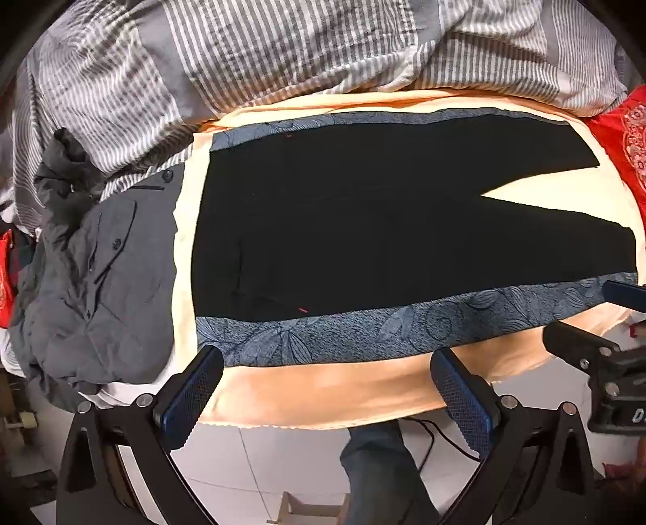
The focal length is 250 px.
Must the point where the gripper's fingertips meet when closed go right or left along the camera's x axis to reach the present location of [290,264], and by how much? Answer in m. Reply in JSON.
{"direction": "left", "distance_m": 0.042}

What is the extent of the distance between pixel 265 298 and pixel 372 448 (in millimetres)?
351

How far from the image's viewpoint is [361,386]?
27.3 centimetres

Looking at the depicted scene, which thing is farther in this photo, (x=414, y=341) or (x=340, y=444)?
(x=340, y=444)

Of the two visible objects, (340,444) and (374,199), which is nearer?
(374,199)

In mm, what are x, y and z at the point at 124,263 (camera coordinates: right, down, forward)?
(-366, -18, 341)

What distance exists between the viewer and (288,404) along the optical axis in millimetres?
281

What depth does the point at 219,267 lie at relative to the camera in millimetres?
295

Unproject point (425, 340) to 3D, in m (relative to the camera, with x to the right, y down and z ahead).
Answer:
(0.118, 0.079, 0.271)

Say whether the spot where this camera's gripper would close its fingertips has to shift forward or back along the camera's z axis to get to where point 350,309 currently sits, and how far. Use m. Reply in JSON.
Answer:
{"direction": "forward", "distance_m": 0.149}

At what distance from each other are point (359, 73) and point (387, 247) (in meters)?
0.314

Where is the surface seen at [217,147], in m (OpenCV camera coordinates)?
(-0.187, -0.217, 0.358)

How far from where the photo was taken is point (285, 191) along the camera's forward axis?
320 mm

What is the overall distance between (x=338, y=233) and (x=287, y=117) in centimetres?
24.6

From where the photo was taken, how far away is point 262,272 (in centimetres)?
29.0

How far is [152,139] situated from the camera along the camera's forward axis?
0.344 m

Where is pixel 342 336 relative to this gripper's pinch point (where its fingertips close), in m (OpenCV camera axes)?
(0.019, 0.036, 0.143)

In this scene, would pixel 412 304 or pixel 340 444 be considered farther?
pixel 340 444

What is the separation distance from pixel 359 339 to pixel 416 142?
12.06 inches

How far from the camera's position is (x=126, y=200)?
378 millimetres

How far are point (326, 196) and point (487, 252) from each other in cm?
23.0

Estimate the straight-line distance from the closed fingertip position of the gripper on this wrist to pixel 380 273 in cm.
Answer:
17.1

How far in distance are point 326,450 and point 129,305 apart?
762 mm

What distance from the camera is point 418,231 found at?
29.4cm

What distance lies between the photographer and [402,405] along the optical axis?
27.3 centimetres
